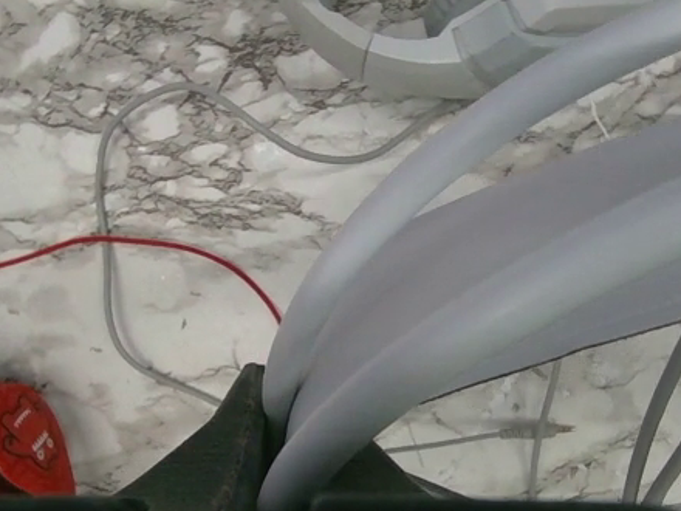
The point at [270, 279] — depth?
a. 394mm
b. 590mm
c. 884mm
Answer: a. 394mm
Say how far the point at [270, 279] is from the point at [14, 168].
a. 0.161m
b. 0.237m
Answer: a. 0.161m
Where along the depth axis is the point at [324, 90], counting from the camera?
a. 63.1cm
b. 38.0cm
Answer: b. 38.0cm
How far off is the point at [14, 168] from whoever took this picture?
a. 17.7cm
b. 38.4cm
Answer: b. 38.4cm
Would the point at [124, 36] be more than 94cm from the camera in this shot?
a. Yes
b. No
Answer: b. No
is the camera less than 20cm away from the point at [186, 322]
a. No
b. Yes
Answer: a. No
